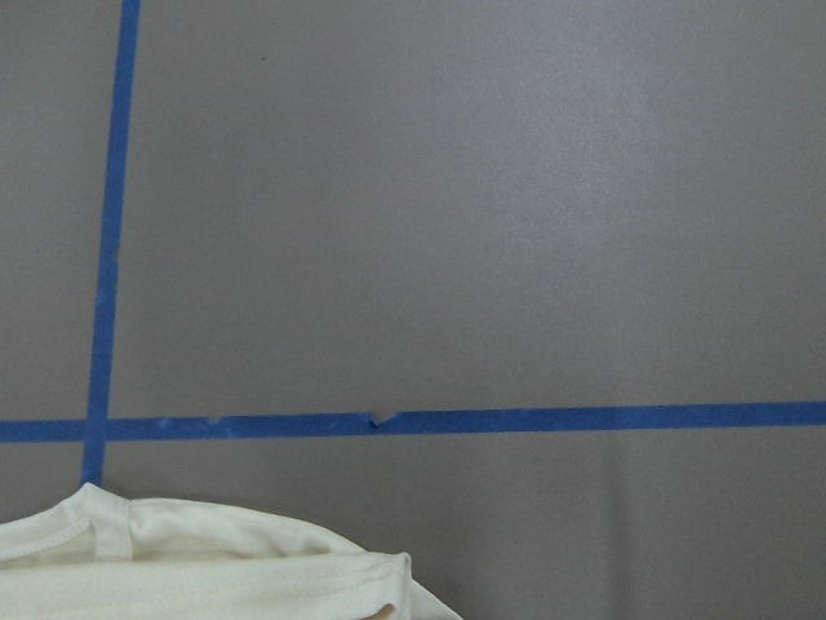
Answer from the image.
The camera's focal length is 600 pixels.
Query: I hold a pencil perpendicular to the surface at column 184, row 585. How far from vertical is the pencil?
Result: about 2°
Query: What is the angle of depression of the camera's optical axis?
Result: about 77°
